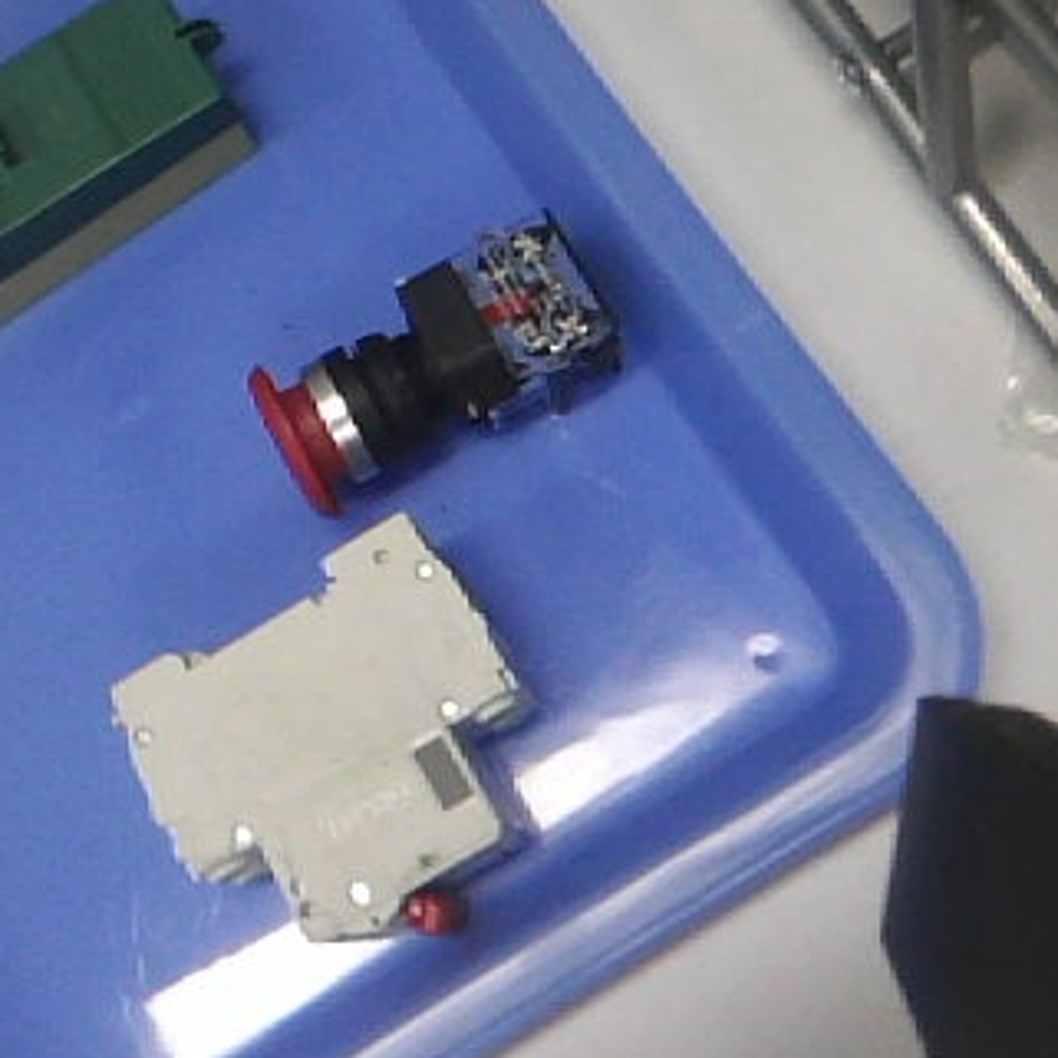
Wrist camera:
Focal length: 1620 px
Query: If the white block at pixel (341, 769) were pushed a little toward the right edge of the frame, would it get farther from the centre?
a) yes
b) no
Result: b)
Query: Treating the picture as a map oriented with north at the top, which is further south: the white block at pixel (341, 769) or the button at pixel (426, 367)?
a) the white block
b) the button
Result: a)
Query: Dragging the white block at pixel (341, 769) to the right in the image: away from the centre or toward the centre?
a) toward the centre
b) away from the centre
Result: a)
